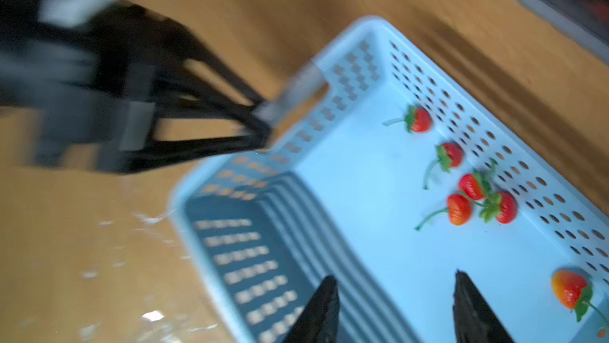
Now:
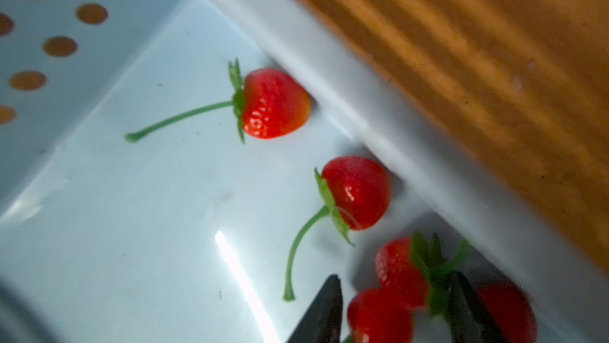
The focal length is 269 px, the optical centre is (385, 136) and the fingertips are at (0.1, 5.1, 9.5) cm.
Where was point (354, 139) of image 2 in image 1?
[448, 138]
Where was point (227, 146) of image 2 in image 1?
[400, 134]
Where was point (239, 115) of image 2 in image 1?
[408, 124]
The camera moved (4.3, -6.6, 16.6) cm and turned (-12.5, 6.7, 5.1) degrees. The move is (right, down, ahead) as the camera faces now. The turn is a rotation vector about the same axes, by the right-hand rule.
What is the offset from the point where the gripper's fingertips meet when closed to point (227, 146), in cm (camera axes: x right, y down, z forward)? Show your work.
In image 1: (400, 134)
Lens distortion: small
Corrected for the turn = (400, 134) rotated by (12.5, -6.7, -5.1) degrees = (365, 74)
Shift in x = 365 − 227 = 138 px
Pixels from centre = 365 − 385 = -20 px
Depth = (focal length × move right − pixels from centre × move ahead) / shift = (269 × 4.3 − (-20) × 16.6) / 138 = (1156.7 − (-332)) / 138 = 1488.7 / 138 = 10.8 cm
Right of the camera = (x − centre x) × depth / focal length = (227 − 385) × 10.8 / 269 = -6.3 cm
Down from the camera = (y − centre y) × depth / focal length = (146 − 136) × 10.8 / 269 = 0.4 cm
From the fingertips = (right, down, depth) − fingertips = (-6.3, 0.4, 10.8) − (0.1, 5.1, 9.5) = (-6.4, -4.7, 1.3) cm
Between the fingers? no
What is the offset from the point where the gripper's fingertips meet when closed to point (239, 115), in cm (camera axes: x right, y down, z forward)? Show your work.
In image 1: (408, 124)
Lens distortion: small
Corrected for the turn = (408, 124) rotated by (12.5, -6.7, -5.1) degrees = (373, 63)
Shift in x = 373 − 239 = 134 px
Pixels from centre = 373 − 385 = -12 px
Depth = (focal length × move right − pixels from centre × move ahead) / shift = (269 × 4.3 − (-12) × 16.6) / 134 = (1156.7 − (-199.2)) / 134 = 1355.9 / 134 = 10.1 cm
Right of the camera = (x − centre x) × depth / focal length = (239 − 385) × 10.1 / 269 = -5.5 cm
Down from the camera = (y − centre y) × depth / focal length = (115 − 136) × 10.1 / 269 = -0.8 cm
From the fingertips = (right, down, depth) − fingertips = (-5.5, -0.8, 10.1) − (0.1, 5.1, 9.5) = (-5.6, -5.9, 0.6) cm
Between the fingers? no
